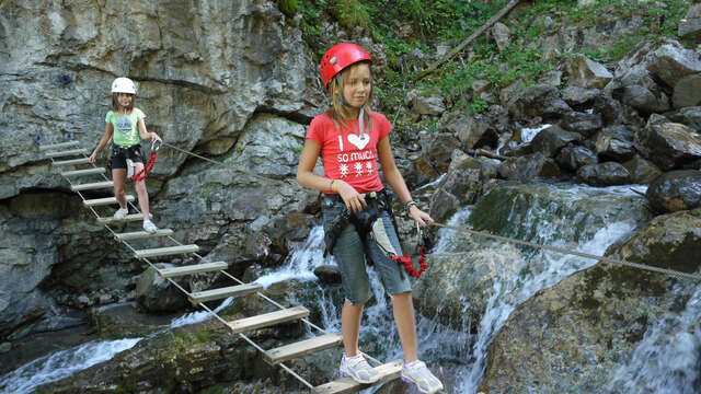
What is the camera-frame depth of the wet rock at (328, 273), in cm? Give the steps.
Opposite edges: (314, 274), (340, 274)
Real size across the line of sight: about 34.4 cm
Size in the image = 340 - 314 = 26 px
Focal length: about 470 px
Distance from the camera = focal length * real size / size in the image = 470 * 34.4 / 26 = 621.8 cm
